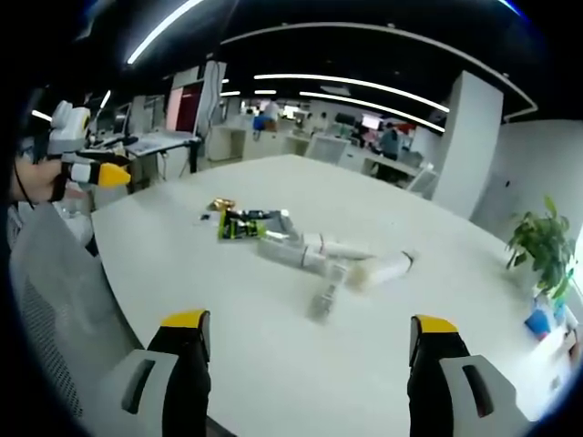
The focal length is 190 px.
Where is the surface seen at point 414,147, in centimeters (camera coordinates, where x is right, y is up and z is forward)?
(299.9, 214.9, 428.6)

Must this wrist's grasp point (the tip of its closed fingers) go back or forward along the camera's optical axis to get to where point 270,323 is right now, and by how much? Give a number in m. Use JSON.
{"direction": "forward", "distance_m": 0.090}

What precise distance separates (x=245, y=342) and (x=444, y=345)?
0.655 ft

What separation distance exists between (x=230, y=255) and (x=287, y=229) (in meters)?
0.137

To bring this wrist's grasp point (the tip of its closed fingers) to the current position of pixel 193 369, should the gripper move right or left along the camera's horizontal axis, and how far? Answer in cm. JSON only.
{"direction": "left", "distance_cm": 5.7}

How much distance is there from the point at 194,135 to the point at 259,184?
335mm

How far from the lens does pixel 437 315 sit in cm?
25.5

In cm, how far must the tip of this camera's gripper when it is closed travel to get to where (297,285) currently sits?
16.0

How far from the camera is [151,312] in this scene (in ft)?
0.578

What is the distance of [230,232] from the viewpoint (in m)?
0.362

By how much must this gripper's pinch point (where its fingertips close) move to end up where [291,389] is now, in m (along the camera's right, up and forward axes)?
(-0.023, -0.113, 0.020)

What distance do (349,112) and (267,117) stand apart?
3.064 meters

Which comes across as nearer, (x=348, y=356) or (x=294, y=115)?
(x=348, y=356)

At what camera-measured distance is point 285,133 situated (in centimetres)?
263.3

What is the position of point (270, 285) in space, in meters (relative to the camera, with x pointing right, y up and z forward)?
(-0.049, -0.086, 0.272)

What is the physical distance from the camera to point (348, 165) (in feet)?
7.466

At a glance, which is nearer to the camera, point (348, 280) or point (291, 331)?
point (291, 331)

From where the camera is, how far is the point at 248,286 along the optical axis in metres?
0.263

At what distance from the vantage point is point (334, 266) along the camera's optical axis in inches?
11.58

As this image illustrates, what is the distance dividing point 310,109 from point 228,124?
2934mm

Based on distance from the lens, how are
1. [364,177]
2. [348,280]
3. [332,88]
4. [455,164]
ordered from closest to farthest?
[348,280], [364,177], [455,164], [332,88]

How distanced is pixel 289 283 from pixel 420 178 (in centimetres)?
177.8

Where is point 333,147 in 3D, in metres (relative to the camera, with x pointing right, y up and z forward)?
(0.309, 0.802, 1.819)

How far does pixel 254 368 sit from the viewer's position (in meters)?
0.162

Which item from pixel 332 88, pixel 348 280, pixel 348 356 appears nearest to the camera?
pixel 348 356

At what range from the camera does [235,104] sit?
4.481m

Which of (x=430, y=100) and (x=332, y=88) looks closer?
(x=430, y=100)
